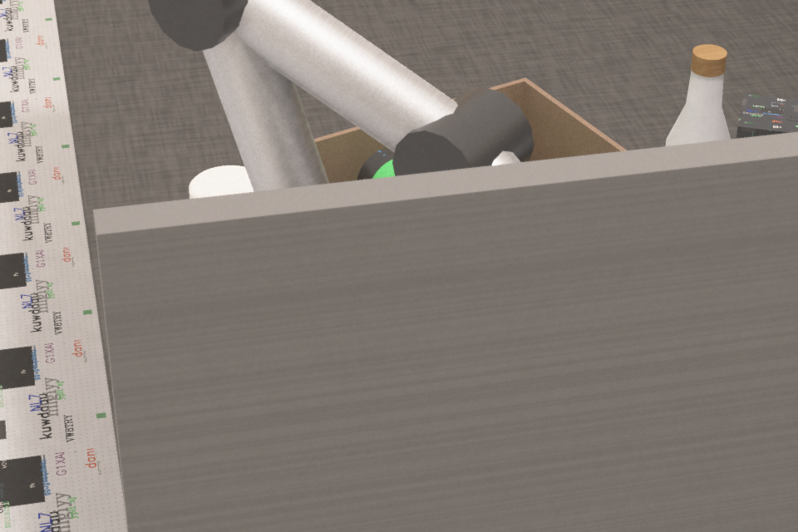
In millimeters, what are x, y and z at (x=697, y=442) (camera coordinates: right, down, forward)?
(146, 87, 873)

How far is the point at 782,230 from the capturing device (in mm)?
811

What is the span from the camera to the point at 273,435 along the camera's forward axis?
0.812m

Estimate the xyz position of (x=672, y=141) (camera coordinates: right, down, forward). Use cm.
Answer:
(24.7, -11.2, 160.4)

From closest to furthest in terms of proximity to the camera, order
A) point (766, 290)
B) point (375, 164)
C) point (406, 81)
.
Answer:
1. point (766, 290)
2. point (406, 81)
3. point (375, 164)

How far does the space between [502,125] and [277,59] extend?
17.1 centimetres

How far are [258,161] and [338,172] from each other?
35.6 centimetres

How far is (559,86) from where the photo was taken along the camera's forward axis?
199.3 cm

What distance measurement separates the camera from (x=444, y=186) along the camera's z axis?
766 mm

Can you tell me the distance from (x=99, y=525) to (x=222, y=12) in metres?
1.562

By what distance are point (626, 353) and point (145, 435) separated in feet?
0.740

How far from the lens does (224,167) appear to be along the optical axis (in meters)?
1.551

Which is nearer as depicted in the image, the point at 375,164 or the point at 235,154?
the point at 375,164

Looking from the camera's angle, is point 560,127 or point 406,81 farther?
point 560,127

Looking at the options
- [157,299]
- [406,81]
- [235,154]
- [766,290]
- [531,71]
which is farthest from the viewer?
[531,71]

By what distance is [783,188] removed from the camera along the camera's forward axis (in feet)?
2.616

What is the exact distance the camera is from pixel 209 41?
4.203 feet

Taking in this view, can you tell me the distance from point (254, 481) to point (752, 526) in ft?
0.875

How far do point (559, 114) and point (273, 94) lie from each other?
0.470 m

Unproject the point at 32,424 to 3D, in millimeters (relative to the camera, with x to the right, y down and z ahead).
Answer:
(-592, 256, 2875)

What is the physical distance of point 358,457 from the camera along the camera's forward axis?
830 mm

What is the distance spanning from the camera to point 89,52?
80.91 inches

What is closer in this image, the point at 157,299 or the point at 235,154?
the point at 157,299
